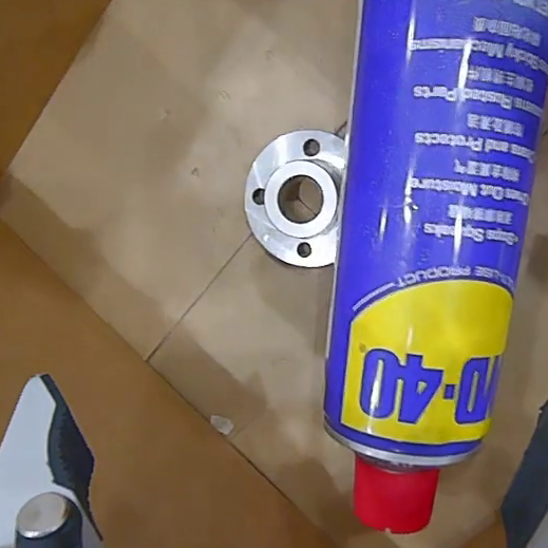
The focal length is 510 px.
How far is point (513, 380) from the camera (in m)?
0.226
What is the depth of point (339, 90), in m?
0.214
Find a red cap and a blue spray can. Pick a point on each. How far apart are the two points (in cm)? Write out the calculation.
Red cap: at (397, 499), depth ≈ 19.1 cm
Blue spray can: at (451, 190), depth ≈ 15.4 cm
Gap in the image plane ≈ 10.6 cm
Depth gap = 19.1 − 15.4 = 3.7 cm
Straight-line distance = √(gap in the image plane² + depth gap²) = √(10.6² + 3.7²) = 11.2 cm
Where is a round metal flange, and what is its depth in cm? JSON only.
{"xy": [291, 194], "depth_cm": 22.2}
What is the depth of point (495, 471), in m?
0.236
